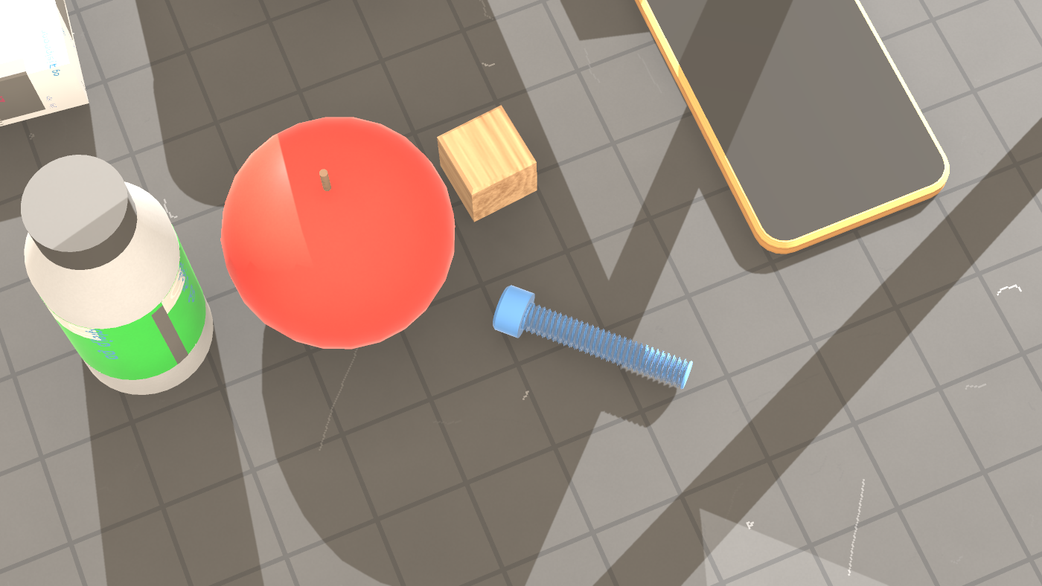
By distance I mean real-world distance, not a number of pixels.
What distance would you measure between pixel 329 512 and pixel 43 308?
4.73 inches

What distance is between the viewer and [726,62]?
64.7 centimetres

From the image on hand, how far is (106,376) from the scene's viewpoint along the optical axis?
0.603 metres

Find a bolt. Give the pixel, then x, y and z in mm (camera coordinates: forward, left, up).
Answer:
(583, 337), at (607, -20, -14)

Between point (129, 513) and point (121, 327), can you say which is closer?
point (121, 327)

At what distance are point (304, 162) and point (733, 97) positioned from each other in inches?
6.22

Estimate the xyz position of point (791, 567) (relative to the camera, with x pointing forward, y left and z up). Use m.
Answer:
(0.590, -0.085, -0.086)

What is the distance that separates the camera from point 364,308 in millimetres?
571

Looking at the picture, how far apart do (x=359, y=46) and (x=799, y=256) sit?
0.170m

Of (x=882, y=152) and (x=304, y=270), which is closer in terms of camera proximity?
(x=304, y=270)

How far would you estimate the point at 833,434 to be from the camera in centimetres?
60.6

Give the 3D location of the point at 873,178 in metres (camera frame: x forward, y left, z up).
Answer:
(0.630, -0.118, 0.038)

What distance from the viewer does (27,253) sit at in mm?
550

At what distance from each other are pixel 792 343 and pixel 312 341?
157mm

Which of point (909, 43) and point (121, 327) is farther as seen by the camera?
point (909, 43)

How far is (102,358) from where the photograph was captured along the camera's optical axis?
22.95 inches

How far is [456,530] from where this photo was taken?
1.954ft

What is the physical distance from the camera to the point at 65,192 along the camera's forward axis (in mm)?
529
